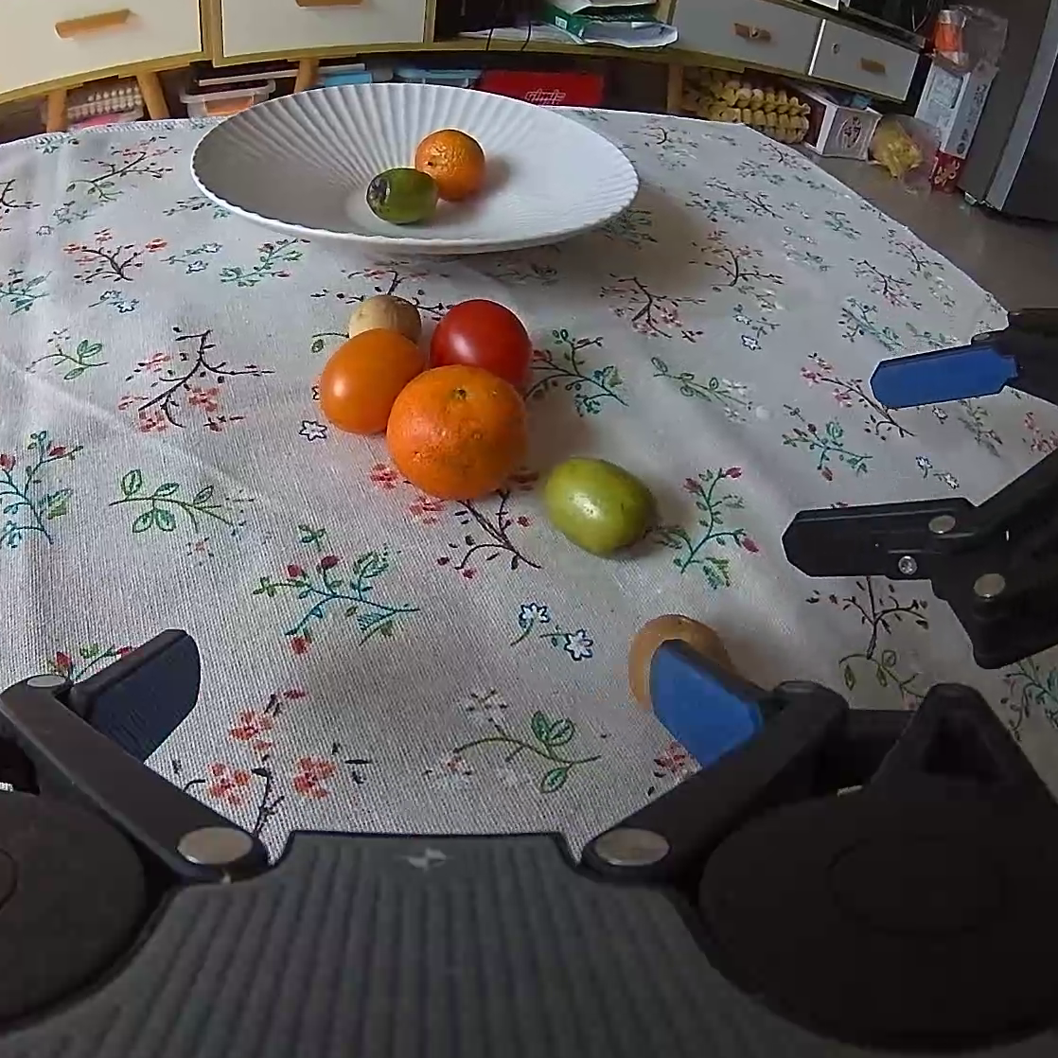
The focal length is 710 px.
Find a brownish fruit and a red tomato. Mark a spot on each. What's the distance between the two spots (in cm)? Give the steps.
Brownish fruit: pixel (383, 317), depth ≈ 23.8 cm
Red tomato: pixel (481, 343), depth ≈ 22.3 cm
Difference across the image ≈ 3.4 cm
Depth difference = 23.8 − 22.3 = 1.5 cm
Straight-line distance = √(difference across the image² + depth difference²) = √(3.4² + 1.5²) = 3.7 cm
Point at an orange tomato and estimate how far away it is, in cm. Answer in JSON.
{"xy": [367, 381], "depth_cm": 21.5}
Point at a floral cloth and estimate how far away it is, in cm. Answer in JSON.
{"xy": [69, 419], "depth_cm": 21.7}
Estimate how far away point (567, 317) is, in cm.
27.6
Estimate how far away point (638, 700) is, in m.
0.166
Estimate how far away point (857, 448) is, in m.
0.246
